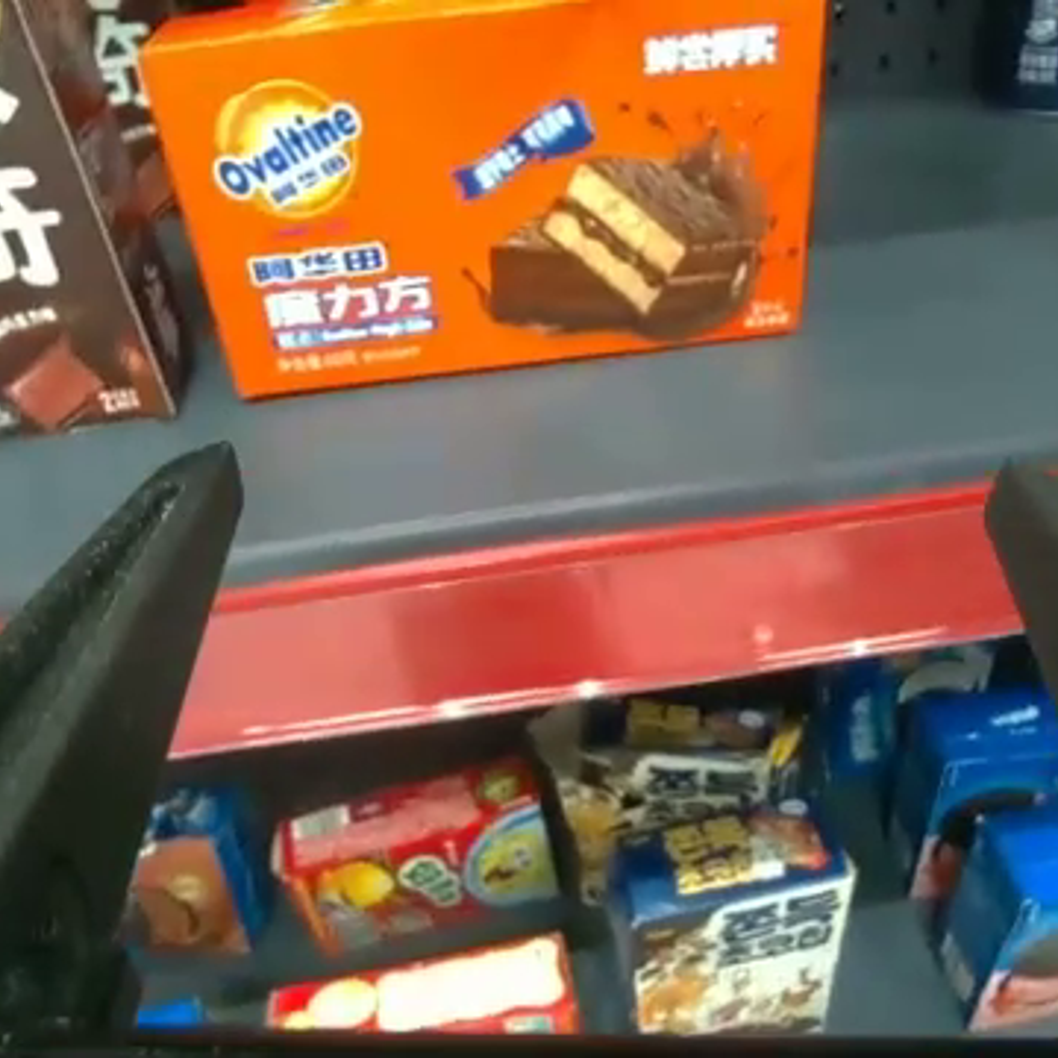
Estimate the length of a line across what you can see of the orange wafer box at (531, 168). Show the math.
Real size ≈ 17.0 cm
Opposite edges: (184, 207), (815, 137)
Apparent size = √((815 - 184)² + (207 - 137)²) = 635 px
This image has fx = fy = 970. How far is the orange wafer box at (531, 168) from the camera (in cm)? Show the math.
Depth = focal length · real size / apparent size = 970 · 17.0 / 635 = 26.0 cm
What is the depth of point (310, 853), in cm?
55.0
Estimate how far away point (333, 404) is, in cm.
29.1
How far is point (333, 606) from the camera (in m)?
0.233
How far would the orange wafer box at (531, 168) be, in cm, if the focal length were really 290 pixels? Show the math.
Depth = focal length · real size / apparent size = 290 · 17.0 / 635 = 7.8 cm
